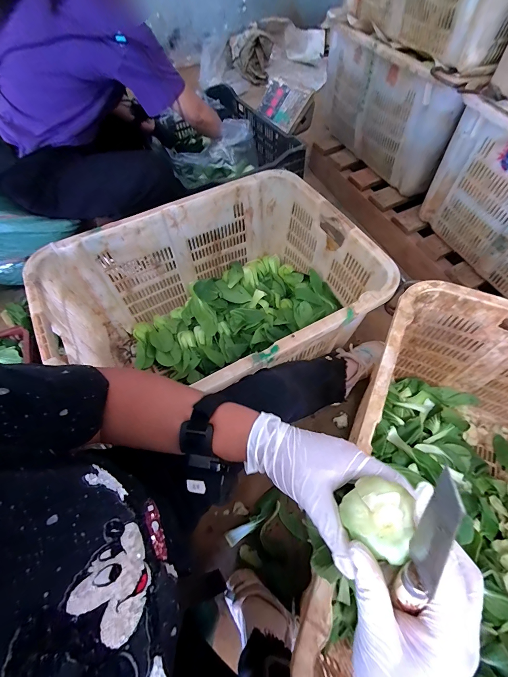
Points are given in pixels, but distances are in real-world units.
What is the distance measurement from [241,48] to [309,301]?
197.6 cm

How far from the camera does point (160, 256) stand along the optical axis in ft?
2.679

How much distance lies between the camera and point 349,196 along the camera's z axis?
1197 millimetres

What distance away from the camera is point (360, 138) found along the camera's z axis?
3.645ft

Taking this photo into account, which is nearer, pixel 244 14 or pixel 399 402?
pixel 399 402

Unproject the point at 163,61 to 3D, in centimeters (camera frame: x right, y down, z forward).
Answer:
(-21.8, -67.0, 72.8)

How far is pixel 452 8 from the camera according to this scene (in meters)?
0.719

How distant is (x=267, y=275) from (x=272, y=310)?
0.132 m

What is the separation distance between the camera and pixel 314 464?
0.830 ft

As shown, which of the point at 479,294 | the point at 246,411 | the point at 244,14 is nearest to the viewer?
the point at 246,411

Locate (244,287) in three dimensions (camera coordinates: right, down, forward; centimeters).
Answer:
(-3.0, -15.5, 91.6)

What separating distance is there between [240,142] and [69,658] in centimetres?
122.4

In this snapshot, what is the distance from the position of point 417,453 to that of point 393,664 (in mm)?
567

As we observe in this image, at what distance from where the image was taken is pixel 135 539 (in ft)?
0.786

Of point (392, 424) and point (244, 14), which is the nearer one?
point (392, 424)

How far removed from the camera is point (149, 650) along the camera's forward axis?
21.8 centimetres

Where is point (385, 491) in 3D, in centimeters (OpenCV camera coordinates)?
(9.4, 11.0, 21.6)

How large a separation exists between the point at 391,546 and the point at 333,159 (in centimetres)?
133.6

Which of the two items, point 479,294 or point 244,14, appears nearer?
point 479,294

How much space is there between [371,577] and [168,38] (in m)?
2.483

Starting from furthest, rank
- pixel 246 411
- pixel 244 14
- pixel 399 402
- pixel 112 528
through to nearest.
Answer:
pixel 244 14, pixel 399 402, pixel 246 411, pixel 112 528

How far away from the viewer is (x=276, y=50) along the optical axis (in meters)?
1.914

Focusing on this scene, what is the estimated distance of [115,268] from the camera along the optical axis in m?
0.771
